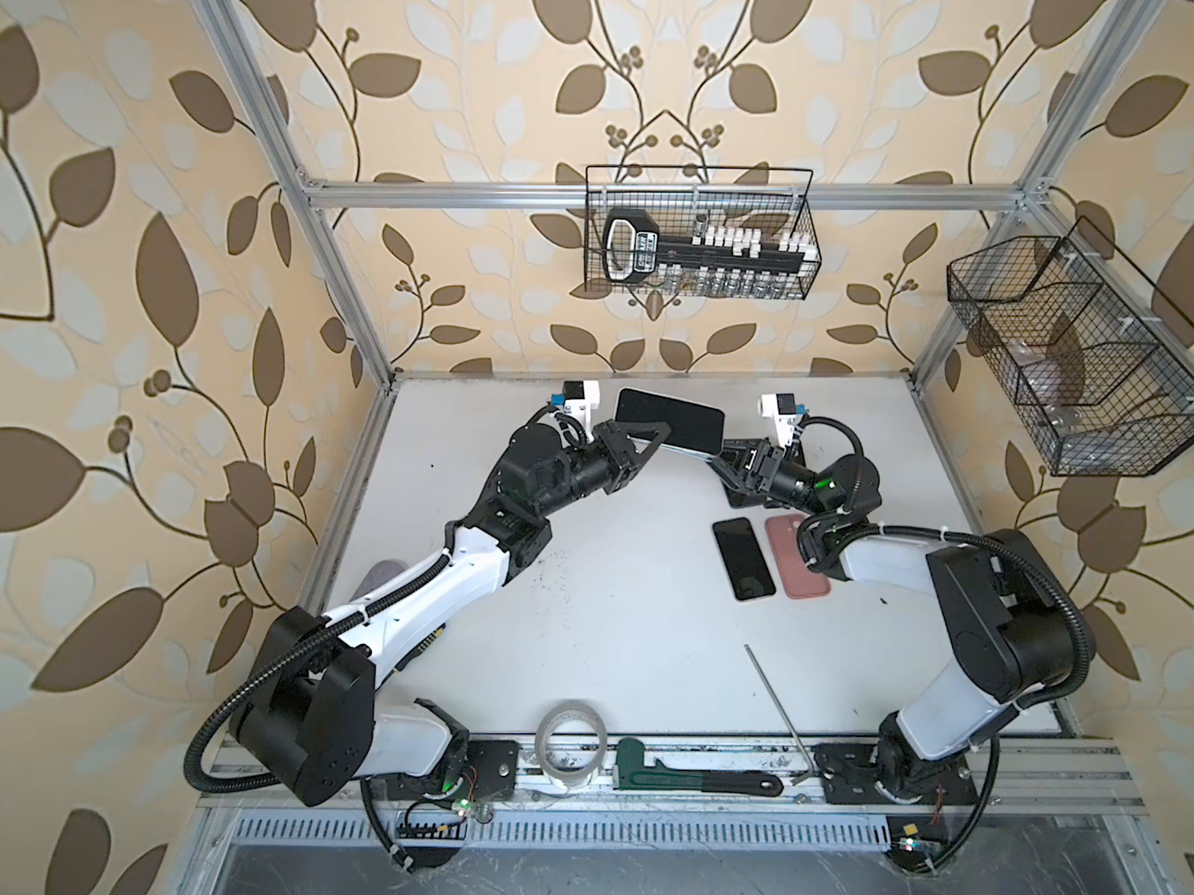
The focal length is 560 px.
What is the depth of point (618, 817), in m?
0.720
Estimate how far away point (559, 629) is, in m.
0.889
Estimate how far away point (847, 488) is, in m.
0.661
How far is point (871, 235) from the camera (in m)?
1.004
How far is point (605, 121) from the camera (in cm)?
86.1
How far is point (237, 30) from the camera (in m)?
0.771
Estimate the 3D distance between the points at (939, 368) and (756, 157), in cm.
63.4
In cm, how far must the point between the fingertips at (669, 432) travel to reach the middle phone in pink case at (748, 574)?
34.5
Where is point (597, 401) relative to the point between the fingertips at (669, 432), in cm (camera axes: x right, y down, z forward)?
-9.4, -3.9, -1.1
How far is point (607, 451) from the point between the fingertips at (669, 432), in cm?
10.7
